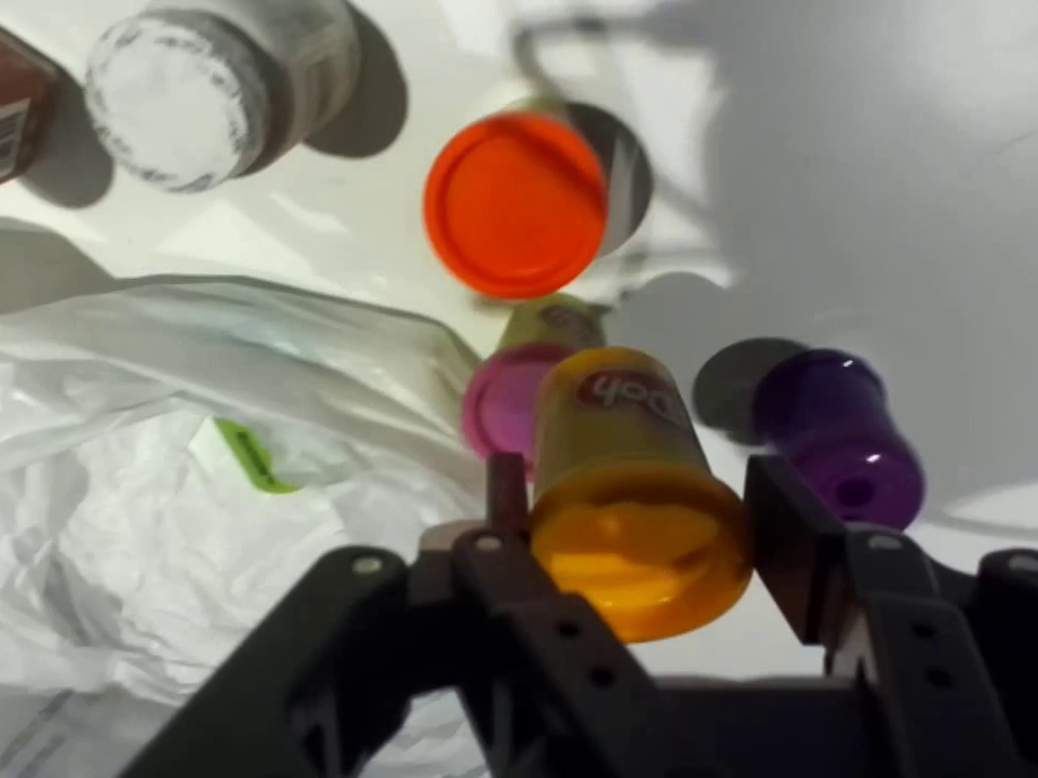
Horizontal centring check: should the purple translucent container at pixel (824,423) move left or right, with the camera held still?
left
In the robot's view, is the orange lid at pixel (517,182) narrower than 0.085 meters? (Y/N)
Y
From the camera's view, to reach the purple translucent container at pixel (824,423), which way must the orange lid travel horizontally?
right
